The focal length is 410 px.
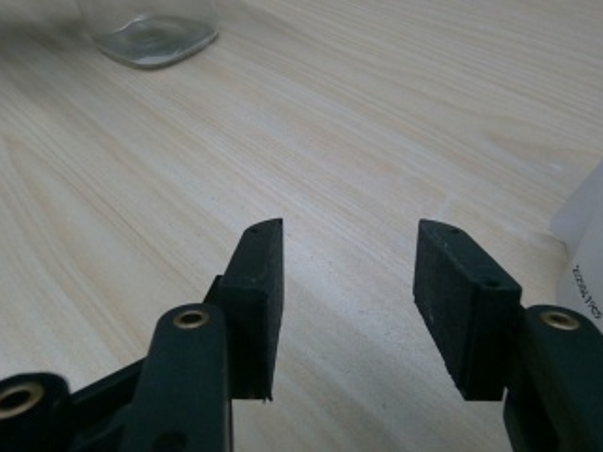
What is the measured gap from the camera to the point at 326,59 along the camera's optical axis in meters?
0.265

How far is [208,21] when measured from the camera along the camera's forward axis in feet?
0.982

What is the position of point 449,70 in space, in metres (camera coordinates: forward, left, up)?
(0.255, -0.094, 0.098)

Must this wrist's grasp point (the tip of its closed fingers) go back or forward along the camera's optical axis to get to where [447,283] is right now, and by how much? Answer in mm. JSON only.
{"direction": "back", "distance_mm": 29}

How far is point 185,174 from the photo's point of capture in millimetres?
201

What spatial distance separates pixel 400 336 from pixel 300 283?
43 millimetres

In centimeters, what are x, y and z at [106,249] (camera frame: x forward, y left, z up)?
(17.4, 8.1, -1.0)

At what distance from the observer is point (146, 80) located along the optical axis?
253mm

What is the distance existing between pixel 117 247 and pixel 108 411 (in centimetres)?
12.0

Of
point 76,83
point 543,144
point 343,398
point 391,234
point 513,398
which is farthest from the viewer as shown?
point 76,83

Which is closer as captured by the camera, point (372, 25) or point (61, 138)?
point (61, 138)

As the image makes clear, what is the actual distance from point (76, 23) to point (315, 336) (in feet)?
0.968

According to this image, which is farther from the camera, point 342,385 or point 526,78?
point 526,78

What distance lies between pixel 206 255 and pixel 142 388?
0.117m

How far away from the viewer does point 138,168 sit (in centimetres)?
20.4

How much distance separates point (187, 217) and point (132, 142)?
64 mm

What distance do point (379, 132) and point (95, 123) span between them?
155 mm

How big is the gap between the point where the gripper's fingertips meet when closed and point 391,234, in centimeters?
6.8

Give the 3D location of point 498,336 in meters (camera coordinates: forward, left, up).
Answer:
(0.072, -0.035, -0.020)

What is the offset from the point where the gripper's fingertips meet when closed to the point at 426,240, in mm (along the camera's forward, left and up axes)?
(-18, -16, 3)

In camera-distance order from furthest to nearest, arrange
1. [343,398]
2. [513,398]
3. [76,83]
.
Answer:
[76,83]
[343,398]
[513,398]

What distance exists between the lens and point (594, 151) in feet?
0.675

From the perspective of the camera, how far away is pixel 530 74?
0.825 feet

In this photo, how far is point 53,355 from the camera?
145 millimetres

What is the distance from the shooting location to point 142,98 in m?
0.240

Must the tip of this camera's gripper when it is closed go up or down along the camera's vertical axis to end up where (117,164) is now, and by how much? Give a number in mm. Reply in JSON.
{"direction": "up", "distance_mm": 37}
